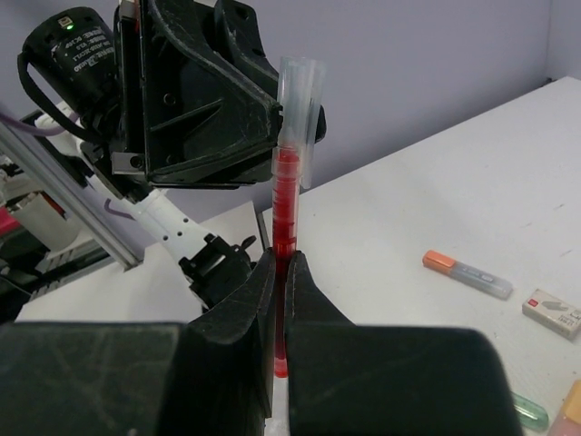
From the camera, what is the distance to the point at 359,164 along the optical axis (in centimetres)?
80.8

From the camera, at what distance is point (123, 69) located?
18.1 centimetres

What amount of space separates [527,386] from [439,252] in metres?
0.205

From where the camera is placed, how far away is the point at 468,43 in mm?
707

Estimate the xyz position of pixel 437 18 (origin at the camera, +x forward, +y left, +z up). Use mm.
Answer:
(666, -262, 372)

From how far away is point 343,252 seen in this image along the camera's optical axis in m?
0.596

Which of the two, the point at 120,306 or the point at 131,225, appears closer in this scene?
the point at 120,306

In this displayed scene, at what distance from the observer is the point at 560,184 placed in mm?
536

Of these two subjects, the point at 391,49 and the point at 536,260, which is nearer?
the point at 536,260

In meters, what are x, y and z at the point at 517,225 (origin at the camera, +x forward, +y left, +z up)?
(0.511, -0.318, -0.015)

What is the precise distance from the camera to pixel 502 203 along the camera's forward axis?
21.72 inches

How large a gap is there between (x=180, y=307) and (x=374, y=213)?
1.270 feet

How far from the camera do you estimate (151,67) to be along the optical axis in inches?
6.60

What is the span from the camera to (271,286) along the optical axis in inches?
4.17

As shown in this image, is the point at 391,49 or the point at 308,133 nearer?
the point at 308,133

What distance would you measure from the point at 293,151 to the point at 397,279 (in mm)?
437

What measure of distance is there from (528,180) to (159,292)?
0.684 meters

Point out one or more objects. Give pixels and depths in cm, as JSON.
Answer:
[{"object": "small eraser", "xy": [552, 309], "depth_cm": 39.6}, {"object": "red barrel", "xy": [287, 200], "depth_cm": 13.4}, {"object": "orange-capped marker", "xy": [467, 272], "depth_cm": 47.1}, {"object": "green marker", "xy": [529, 413], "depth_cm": 34.0}]
